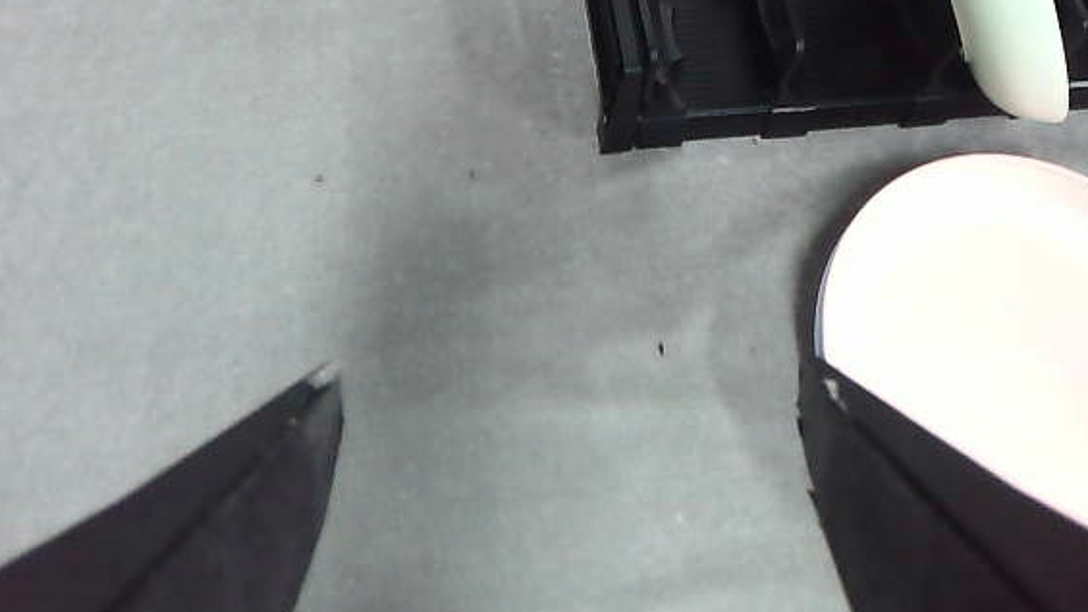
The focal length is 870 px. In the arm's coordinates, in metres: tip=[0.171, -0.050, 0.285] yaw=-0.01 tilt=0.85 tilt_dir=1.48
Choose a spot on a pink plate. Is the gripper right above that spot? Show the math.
Pink plate: pixel (996, 298)
Spot straight below the gripper: (521, 555)
Gap right in the picture ≈ 0.226 m
Gap up in the picture ≈ 0.114 m
Picture right, in the arm's axes = (cos(yaw), sin(yaw)) = (cos(-0.01), sin(-0.01)) = (1.000, -0.010)
Picture up, in the arm's axes = (-sin(yaw), cos(yaw)) = (0.010, 1.000)
Move = gap right · picture right + gap up · picture up = 0.226 · (1.000, -0.010) + 0.114 · (0.010, 1.000) = (0.227, 0.112) m
New position = tip + move = (0.171, -0.050) + (0.227, 0.112) = (0.398, 0.062) m
Length of the move = √(0.227² + 0.112²) = 0.253 m
Lined up (within 0.02 m)? 0.253 ≥ 0.02, so no
